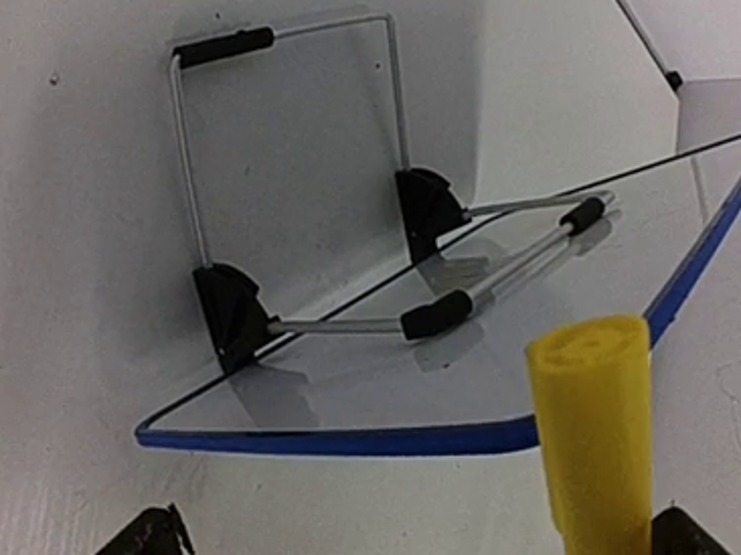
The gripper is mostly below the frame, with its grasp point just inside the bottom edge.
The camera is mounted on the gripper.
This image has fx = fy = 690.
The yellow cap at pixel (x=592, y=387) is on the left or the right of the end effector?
Right
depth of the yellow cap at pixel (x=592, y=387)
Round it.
6 centimetres
